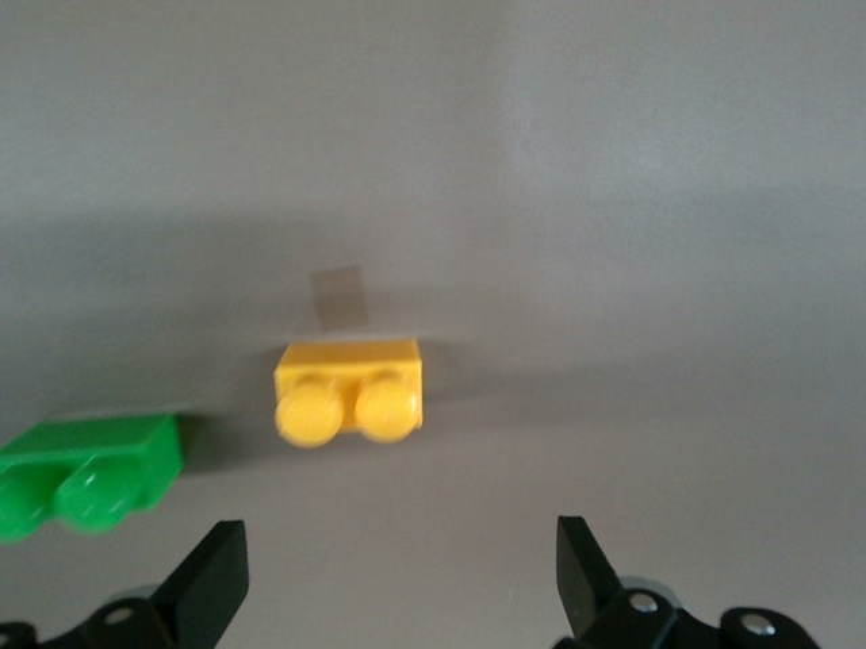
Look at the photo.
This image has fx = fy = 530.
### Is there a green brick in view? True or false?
true

